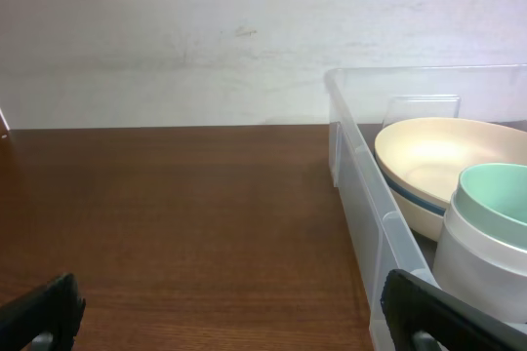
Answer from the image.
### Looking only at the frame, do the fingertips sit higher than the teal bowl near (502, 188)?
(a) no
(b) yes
(a)

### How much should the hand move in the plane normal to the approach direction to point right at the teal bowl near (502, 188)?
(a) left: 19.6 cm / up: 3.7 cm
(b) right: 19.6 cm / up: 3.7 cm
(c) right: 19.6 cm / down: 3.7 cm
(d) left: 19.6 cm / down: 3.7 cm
(c)

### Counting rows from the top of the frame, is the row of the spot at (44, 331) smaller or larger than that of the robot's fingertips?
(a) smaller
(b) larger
(b)

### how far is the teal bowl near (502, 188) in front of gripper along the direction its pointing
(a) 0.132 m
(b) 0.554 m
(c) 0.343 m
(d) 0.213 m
(a)

